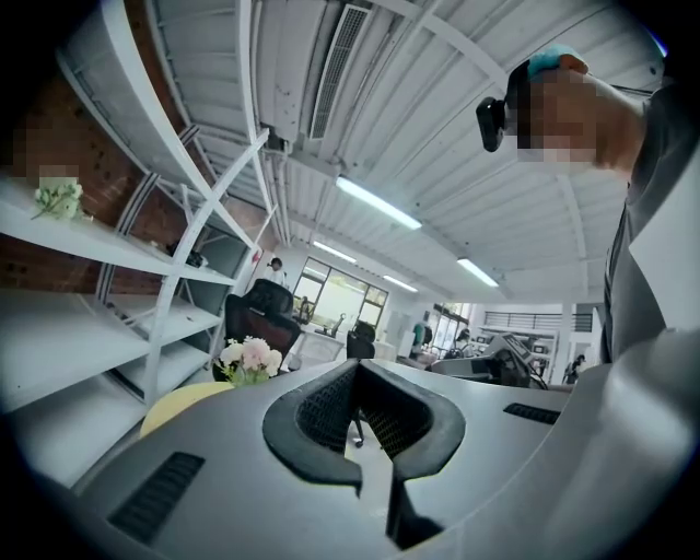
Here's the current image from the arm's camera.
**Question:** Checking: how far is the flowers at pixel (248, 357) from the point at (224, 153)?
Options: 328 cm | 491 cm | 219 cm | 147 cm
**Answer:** 147 cm

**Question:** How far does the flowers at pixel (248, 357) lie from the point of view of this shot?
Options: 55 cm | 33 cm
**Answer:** 33 cm

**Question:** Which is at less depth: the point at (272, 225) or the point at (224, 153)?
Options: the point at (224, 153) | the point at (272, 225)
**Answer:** the point at (224, 153)

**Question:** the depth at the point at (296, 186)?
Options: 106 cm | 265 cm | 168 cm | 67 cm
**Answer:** 265 cm

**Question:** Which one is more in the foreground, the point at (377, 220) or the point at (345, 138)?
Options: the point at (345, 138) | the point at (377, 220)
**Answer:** the point at (345, 138)

